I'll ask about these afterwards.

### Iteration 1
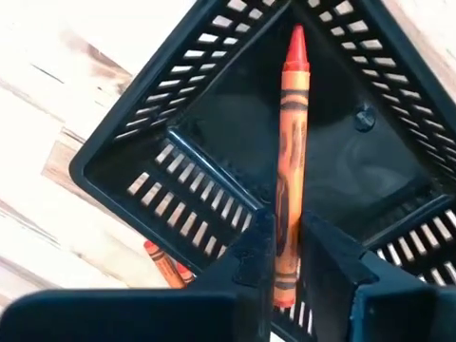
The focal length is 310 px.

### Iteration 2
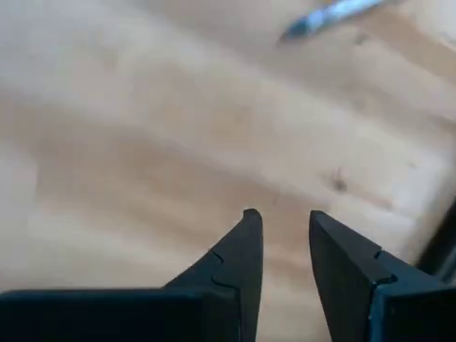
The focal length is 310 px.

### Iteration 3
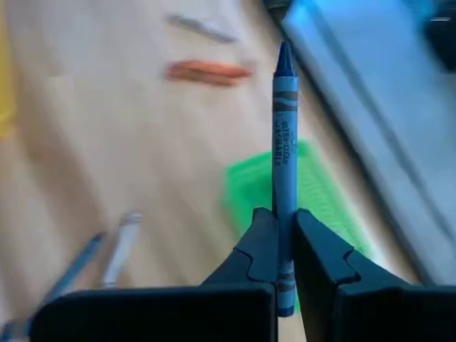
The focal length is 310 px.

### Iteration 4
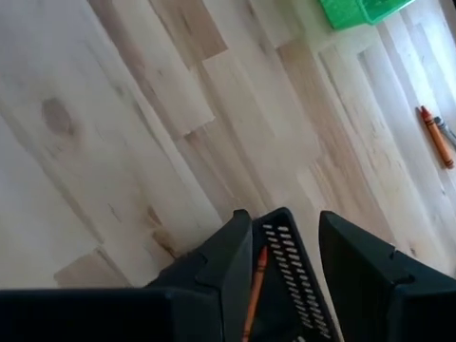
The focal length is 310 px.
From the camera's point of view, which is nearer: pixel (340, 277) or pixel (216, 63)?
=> pixel (340, 277)
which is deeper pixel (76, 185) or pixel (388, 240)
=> pixel (388, 240)
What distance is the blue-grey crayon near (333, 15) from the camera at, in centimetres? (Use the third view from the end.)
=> 16.2
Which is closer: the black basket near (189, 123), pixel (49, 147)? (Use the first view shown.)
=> black basket near (189, 123)
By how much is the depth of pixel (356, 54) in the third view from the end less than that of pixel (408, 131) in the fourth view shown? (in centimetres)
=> 18.3
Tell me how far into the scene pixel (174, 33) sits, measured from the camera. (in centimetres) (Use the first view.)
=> 8.8
